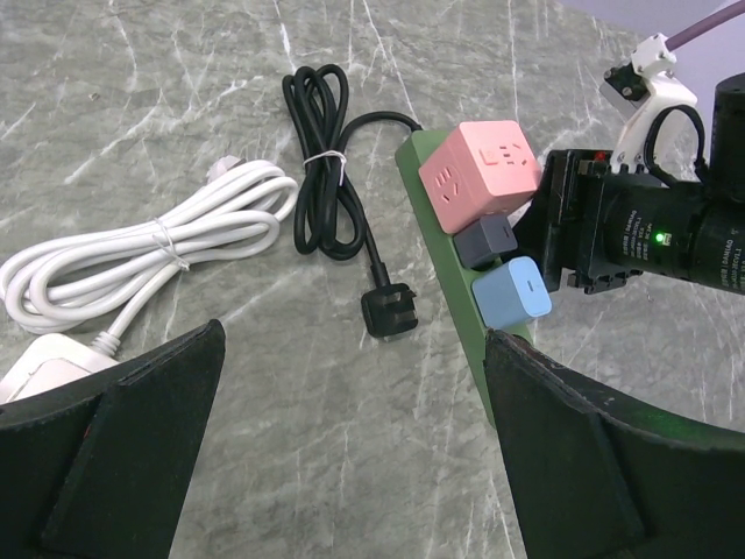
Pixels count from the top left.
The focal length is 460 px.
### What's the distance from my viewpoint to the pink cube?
31 centimeters

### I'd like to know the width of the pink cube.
8 centimeters

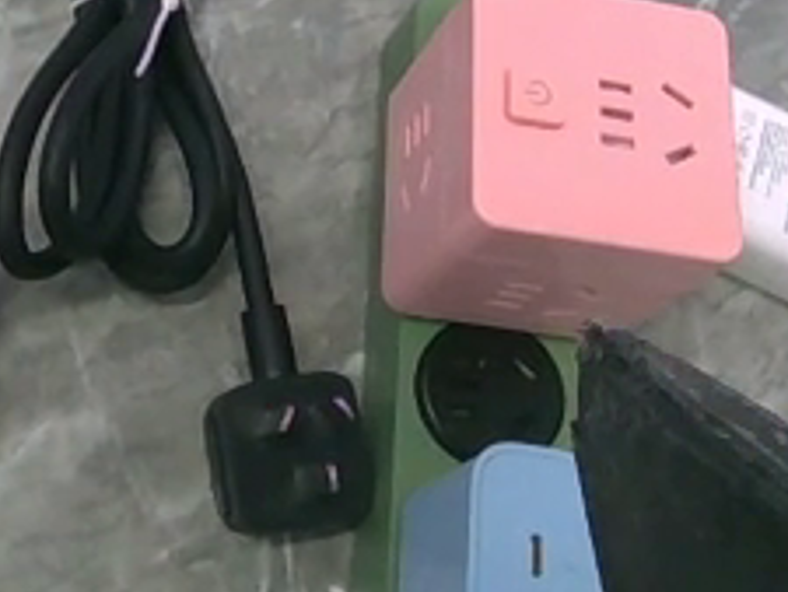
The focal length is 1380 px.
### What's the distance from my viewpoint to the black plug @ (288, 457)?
31 centimeters

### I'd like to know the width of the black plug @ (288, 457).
4 centimeters

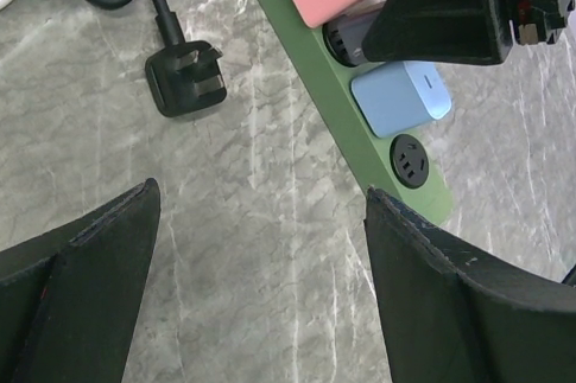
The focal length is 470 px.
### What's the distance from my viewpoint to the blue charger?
26 centimeters

